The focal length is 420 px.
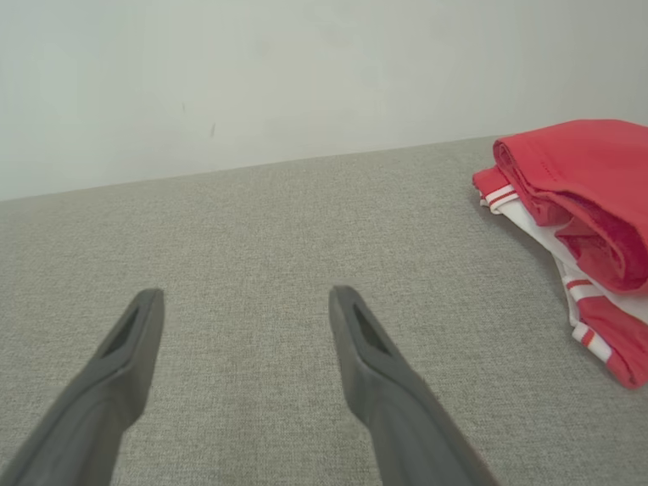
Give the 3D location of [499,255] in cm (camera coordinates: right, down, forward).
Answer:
(10.4, 0.8, 27.0)

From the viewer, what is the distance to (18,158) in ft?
1.855

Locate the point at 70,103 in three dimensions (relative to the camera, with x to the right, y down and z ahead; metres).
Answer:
(-0.342, -0.192, 0.538)

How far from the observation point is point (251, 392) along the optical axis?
193mm

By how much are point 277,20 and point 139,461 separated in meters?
0.505

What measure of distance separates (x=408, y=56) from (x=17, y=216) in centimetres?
48.3

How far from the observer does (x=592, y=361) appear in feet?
0.670

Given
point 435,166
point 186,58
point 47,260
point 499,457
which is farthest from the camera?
point 186,58

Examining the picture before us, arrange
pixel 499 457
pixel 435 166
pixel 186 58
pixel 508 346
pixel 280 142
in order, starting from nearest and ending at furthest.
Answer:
1. pixel 499 457
2. pixel 508 346
3. pixel 435 166
4. pixel 186 58
5. pixel 280 142

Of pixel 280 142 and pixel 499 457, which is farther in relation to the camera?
pixel 280 142

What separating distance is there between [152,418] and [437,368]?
13.9 cm

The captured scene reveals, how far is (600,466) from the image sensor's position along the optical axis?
0.545 feet

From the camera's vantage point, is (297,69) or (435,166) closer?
(435,166)

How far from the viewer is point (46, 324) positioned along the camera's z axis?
235 mm

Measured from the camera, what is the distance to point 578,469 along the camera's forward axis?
0.542ft

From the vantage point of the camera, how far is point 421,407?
0.247 feet

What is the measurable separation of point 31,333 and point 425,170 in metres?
0.332

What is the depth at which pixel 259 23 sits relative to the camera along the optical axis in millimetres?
518

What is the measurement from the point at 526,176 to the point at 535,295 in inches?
3.11

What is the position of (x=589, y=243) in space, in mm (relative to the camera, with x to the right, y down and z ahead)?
(132, 1, 229)

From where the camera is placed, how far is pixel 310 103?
0.570 metres

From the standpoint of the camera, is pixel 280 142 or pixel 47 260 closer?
pixel 47 260

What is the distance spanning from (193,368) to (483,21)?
1.741 ft
